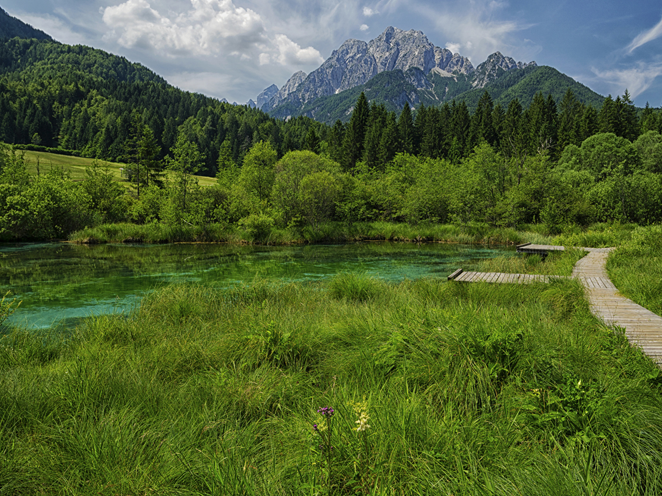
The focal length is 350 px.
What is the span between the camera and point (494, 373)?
2909 mm

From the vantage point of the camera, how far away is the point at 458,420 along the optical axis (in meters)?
2.37

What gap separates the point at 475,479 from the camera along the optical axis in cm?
175

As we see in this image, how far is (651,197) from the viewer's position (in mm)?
24562

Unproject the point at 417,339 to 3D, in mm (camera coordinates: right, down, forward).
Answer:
(964, 1003, 3704)

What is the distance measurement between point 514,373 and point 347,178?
37.1 m

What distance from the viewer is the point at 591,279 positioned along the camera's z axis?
849 cm

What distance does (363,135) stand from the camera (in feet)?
200

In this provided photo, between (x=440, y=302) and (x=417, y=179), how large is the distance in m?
36.4

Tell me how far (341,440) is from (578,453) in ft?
4.97

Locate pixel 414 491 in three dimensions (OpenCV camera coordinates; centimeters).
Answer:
(48, 138, 192)

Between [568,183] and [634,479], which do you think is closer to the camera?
[634,479]

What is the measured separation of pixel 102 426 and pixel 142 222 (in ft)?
113

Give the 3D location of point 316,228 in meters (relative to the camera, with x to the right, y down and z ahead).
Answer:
(-1.12, -1.78, 31.52)

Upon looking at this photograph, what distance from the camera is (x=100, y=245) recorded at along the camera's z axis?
85.3ft

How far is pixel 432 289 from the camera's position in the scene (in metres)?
7.78

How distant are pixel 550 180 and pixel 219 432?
36.5m

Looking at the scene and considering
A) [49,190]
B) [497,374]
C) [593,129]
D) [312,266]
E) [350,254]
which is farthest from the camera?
[593,129]

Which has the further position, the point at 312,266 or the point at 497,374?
the point at 312,266

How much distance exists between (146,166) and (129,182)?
5025 mm

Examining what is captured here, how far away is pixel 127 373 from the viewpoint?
3.88 metres

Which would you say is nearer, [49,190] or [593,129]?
[49,190]

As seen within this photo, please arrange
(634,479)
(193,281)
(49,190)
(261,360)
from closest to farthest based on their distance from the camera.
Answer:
(634,479) → (261,360) → (193,281) → (49,190)
